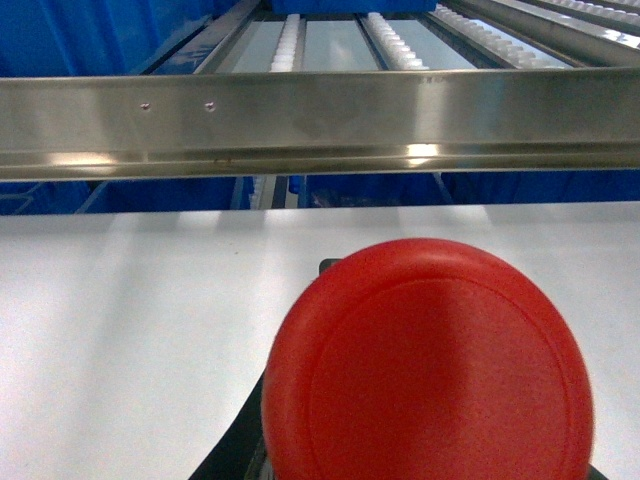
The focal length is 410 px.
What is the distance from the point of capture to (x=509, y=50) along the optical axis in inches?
21.14

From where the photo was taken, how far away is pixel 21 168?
0.415m

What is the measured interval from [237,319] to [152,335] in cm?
7.8

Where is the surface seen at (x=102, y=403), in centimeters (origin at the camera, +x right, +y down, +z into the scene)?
(-18.4, 12.5, 33.0)

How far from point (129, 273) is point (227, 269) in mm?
102

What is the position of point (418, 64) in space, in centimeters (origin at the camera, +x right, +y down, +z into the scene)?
(11.0, -22.8, 49.9)

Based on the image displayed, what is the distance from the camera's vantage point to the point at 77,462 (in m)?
0.300

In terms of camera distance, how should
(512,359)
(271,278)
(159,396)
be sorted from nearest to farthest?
1. (512,359)
2. (159,396)
3. (271,278)

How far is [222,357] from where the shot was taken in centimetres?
35.9

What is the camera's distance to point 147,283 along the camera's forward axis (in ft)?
1.363

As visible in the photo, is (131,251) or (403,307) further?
(131,251)

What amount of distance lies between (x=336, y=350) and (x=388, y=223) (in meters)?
0.419

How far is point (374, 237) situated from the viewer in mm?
464

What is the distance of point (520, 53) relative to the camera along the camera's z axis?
0.519 metres

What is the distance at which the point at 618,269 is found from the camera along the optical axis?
0.433 metres

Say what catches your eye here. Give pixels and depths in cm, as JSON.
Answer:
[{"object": "red button", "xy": [430, 371], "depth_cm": 6.1}, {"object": "white table", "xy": [131, 331], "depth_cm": 37.7}]

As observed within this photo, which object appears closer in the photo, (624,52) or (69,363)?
(69,363)

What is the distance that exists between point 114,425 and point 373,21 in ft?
2.599
